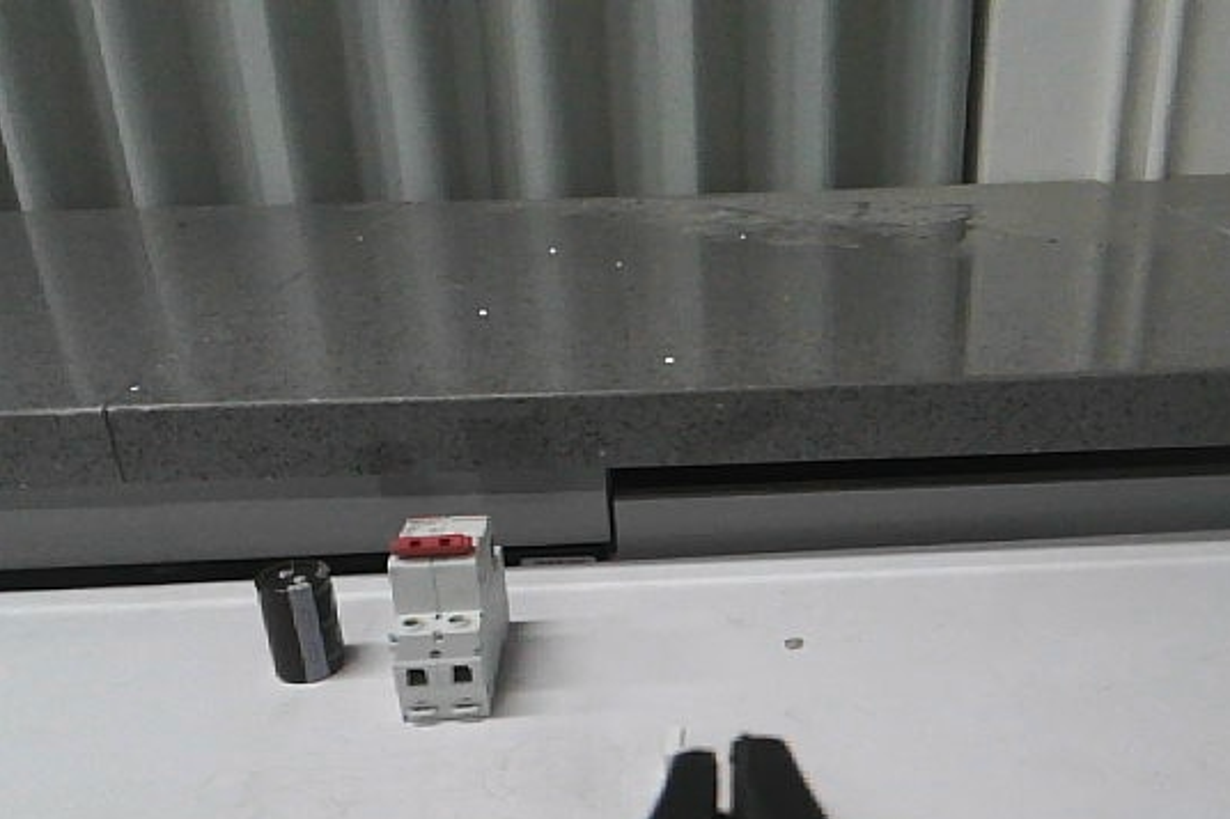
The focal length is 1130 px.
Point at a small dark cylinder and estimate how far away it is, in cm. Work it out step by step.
Location: (299, 606)
Edge pixels: (289, 560), (314, 679)
Apparent size = √((314 − 289)² + (679 − 560)²) = 122 px
Physical size ≈ 5.2 cm
Depth = focal length × physical size / apparent size = 1130 × 5.2 / 122 = 48.2 cm
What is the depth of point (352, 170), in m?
1.127
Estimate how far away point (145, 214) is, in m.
1.058
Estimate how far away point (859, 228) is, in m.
0.922
